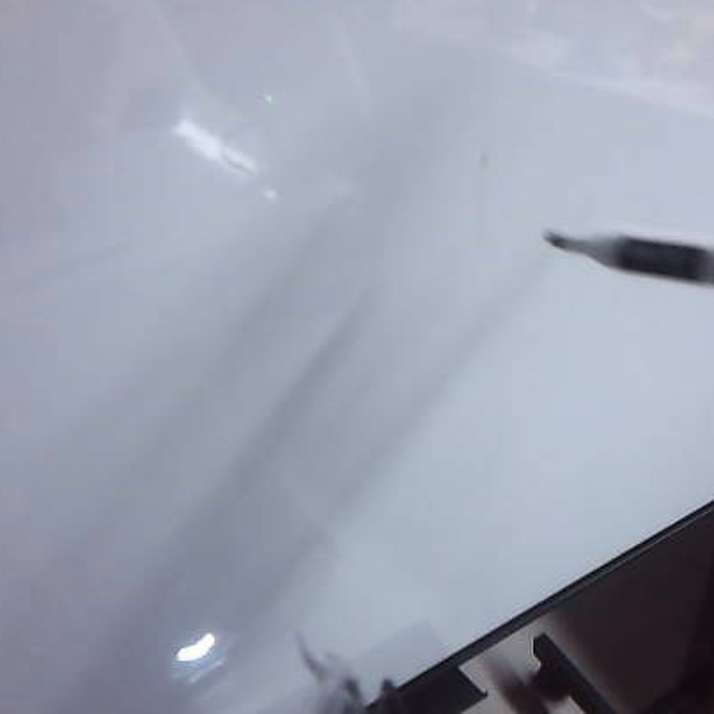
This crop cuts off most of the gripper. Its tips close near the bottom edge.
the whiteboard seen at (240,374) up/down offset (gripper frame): down 7 centimeters
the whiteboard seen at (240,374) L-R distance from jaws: left 8 centimeters
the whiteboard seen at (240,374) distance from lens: 33 centimeters
